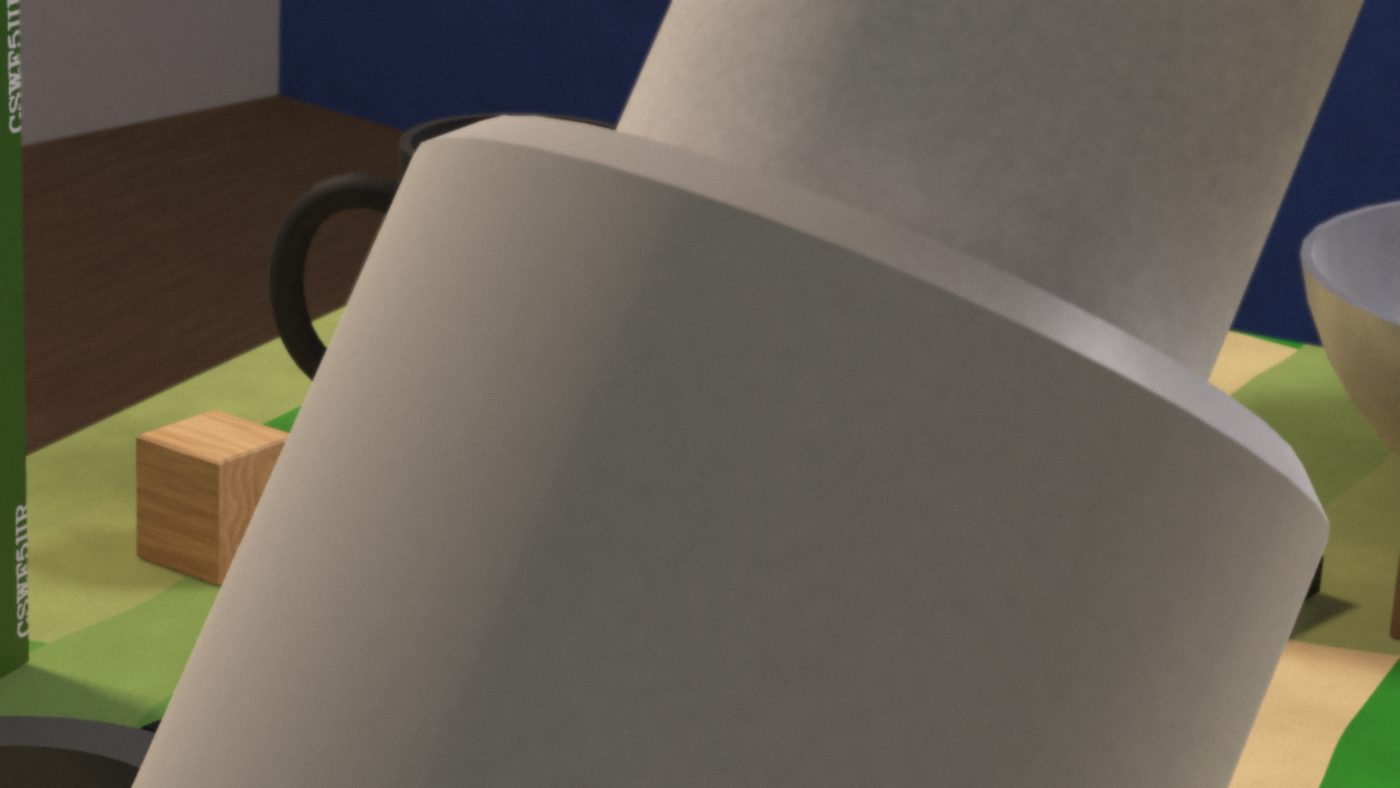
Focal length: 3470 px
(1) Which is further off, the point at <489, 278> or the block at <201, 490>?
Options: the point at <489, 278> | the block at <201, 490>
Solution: the block at <201, 490>
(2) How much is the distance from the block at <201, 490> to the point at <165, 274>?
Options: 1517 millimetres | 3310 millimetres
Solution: 3310 millimetres
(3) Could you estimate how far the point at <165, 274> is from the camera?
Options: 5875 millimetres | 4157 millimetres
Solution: 4157 millimetres
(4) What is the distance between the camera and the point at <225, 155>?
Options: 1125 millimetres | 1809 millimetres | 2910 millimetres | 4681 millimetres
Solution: 4681 millimetres
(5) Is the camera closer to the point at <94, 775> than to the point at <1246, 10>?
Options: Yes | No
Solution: No
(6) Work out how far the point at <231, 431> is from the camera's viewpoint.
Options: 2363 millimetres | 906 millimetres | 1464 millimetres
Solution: 906 millimetres
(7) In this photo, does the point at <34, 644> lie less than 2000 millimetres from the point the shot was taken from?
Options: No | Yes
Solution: Yes
